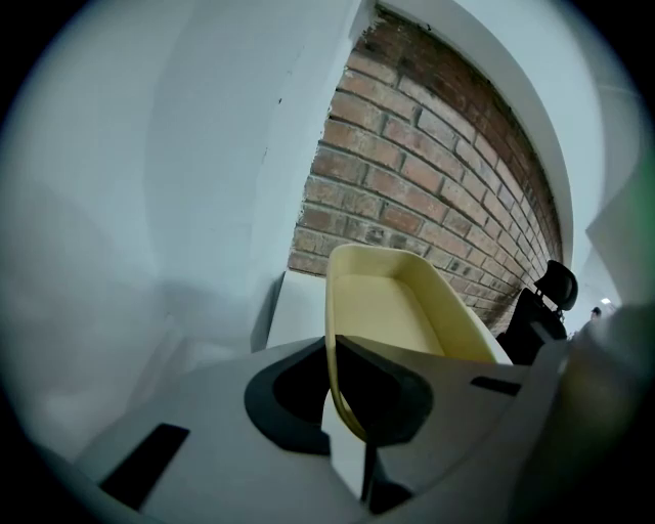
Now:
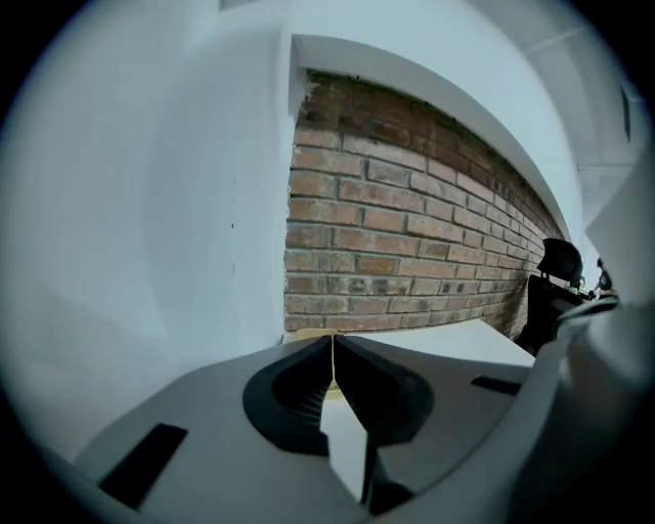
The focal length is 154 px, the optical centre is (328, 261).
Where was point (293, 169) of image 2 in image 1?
[339, 90]
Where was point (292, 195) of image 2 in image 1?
[331, 117]
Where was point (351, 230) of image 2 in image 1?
[386, 173]
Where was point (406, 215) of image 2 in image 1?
[444, 178]
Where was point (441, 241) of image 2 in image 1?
[466, 217]
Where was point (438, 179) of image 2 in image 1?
[481, 156]
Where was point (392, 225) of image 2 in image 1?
[428, 183]
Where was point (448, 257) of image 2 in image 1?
[467, 236]
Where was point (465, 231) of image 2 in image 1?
[488, 218]
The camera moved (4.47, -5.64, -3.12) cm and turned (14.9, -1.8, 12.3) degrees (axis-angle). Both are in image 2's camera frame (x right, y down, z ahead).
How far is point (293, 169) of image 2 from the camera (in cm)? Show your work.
Same point in image 1: (339, 90)
Lens distortion: too large to triangulate
Depth ≈ 31.6 cm
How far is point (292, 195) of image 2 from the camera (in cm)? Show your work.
Same point in image 1: (331, 117)
Lens distortion: too large to triangulate
Depth ≈ 33.3 cm
